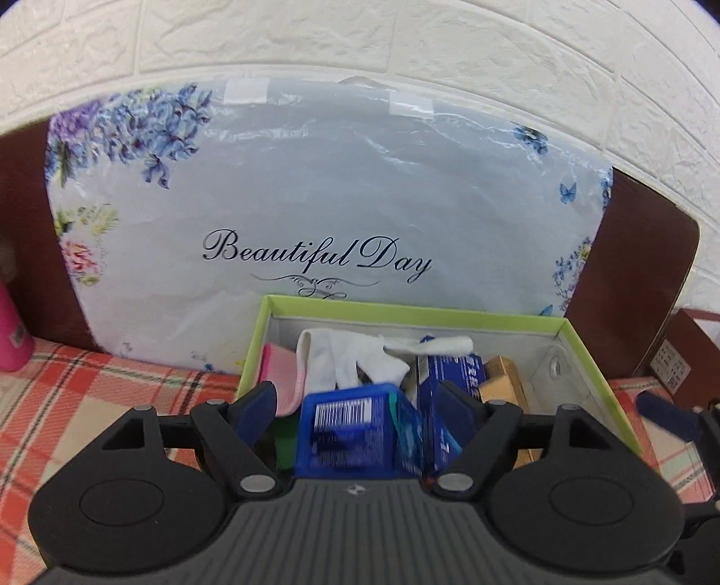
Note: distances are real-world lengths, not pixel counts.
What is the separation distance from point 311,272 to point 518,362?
0.216 m

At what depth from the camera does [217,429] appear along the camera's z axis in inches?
3.19

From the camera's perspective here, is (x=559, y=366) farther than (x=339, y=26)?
Yes

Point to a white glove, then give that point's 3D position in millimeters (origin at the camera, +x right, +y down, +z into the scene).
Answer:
(351, 365), at (-3, 38, 206)

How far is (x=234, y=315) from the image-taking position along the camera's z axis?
270 millimetres

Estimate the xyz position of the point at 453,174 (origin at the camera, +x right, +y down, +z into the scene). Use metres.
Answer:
(0.067, -0.089, 0.210)

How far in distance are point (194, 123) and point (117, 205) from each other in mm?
92

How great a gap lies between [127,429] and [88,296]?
10.29 inches

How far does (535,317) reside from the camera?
0.273 metres

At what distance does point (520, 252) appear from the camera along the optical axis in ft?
0.801

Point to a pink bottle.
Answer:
(14, 333)

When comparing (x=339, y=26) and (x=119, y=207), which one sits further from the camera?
(x=119, y=207)

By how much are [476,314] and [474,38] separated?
22.2cm

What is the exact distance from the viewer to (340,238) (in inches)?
9.21

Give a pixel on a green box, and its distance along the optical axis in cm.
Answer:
(405, 310), 26.3 cm

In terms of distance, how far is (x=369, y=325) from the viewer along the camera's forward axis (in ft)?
0.887

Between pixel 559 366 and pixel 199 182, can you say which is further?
pixel 559 366

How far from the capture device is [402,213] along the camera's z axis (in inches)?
8.87

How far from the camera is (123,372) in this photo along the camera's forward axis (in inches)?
10.75

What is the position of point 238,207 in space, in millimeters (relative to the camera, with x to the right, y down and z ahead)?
(-82, -68, 216)
